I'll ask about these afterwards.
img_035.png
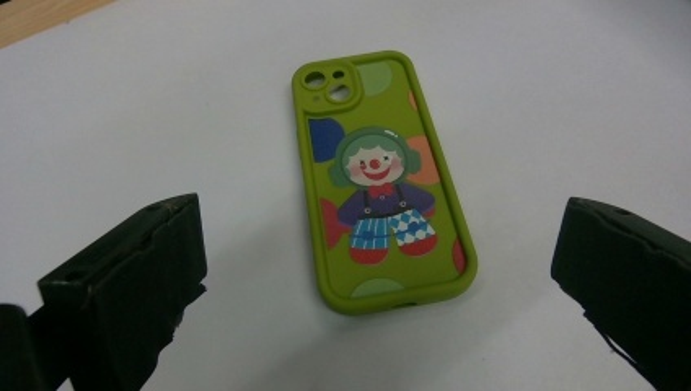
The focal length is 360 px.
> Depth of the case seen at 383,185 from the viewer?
~18.3cm
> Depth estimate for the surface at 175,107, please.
~22.7cm
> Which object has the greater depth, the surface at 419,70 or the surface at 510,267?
the surface at 419,70
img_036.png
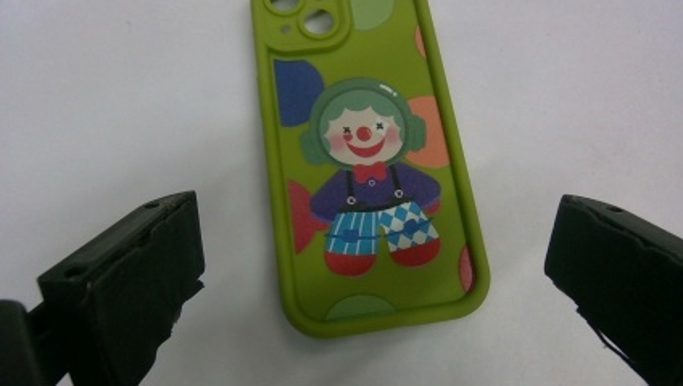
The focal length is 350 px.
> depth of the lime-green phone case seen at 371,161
~13.4cm
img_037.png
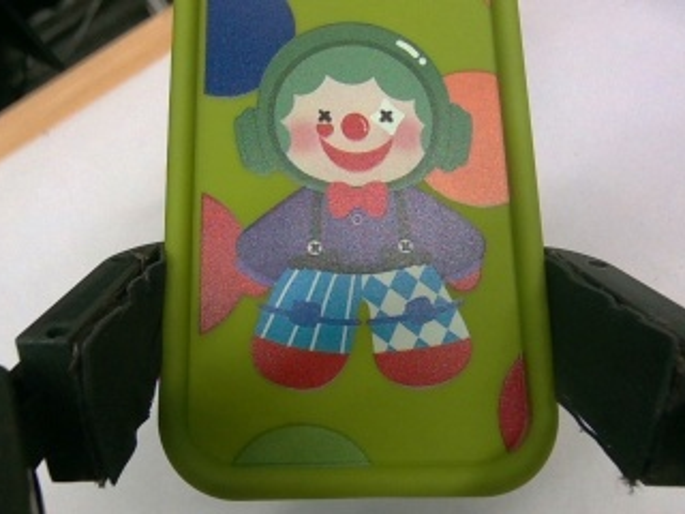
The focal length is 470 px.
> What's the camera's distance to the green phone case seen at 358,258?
~8.6cm
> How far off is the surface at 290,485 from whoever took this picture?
~7.7cm
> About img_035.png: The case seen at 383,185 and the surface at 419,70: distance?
~9.1cm
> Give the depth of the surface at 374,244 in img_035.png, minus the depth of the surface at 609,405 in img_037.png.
9.8cm
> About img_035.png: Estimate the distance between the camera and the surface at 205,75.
~23.7cm
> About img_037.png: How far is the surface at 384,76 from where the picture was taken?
~9.2cm
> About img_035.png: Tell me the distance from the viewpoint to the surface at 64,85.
~24.2cm
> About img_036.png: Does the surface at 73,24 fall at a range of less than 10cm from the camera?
no
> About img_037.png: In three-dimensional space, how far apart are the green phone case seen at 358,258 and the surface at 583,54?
~21.0cm
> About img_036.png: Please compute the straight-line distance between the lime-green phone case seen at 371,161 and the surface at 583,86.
~10.5cm
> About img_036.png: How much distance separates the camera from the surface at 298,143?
~13.5cm
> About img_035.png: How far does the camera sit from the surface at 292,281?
~17.6cm
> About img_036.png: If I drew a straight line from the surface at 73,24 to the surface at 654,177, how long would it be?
~26.1cm
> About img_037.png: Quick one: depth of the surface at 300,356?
~8.2cm
